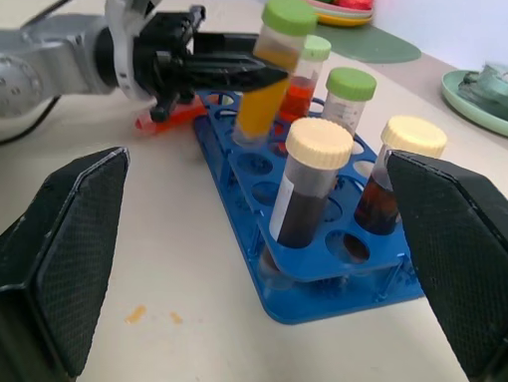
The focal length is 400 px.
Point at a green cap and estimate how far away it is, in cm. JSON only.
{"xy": [350, 83], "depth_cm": 27.2}
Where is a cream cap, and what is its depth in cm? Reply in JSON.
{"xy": [319, 143], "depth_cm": 20.0}
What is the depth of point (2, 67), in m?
0.272
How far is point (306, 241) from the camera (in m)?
0.231
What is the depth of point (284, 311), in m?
0.238
